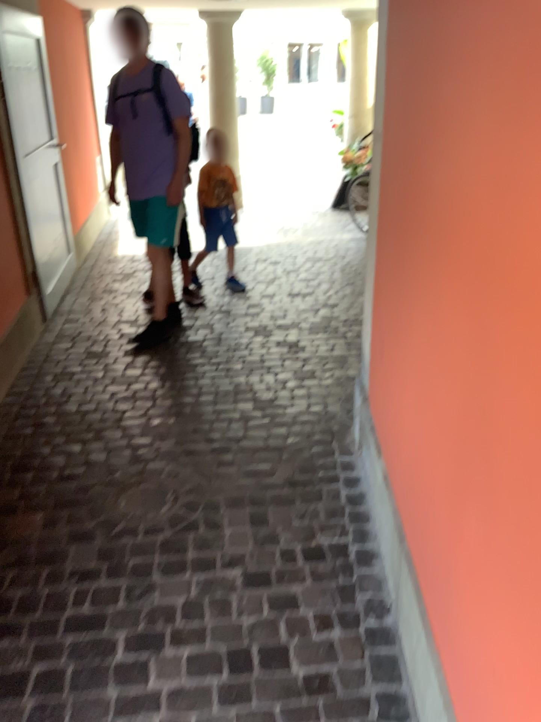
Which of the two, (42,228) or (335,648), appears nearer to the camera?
(335,648)

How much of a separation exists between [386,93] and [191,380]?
6.20ft

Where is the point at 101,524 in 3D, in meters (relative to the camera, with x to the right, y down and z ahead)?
(-0.60, 0.61, 2.15)

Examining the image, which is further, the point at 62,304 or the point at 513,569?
the point at 62,304

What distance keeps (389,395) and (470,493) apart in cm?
76

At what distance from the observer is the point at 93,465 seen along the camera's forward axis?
2494 millimetres

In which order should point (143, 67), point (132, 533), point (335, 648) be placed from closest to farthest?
1. point (335, 648)
2. point (132, 533)
3. point (143, 67)

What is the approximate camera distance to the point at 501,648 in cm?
93

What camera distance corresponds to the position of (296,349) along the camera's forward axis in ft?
11.7

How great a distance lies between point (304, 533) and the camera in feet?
6.95

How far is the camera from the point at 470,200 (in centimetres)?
107

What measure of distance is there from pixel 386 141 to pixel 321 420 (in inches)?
55.4

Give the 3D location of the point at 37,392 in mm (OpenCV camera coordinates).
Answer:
(-1195, 200, 3107)

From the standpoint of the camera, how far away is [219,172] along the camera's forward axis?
14.6ft

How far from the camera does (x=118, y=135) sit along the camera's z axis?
3363mm

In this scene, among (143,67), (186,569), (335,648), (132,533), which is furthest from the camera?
(143,67)

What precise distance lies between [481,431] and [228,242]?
12.2 feet

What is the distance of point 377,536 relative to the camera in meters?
1.93

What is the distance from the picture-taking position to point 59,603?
1.83 meters

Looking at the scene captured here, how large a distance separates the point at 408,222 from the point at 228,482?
4.24 feet

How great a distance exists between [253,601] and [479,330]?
120cm

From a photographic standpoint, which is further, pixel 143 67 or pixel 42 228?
pixel 42 228

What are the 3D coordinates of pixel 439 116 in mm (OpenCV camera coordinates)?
(352, -491, 1252)
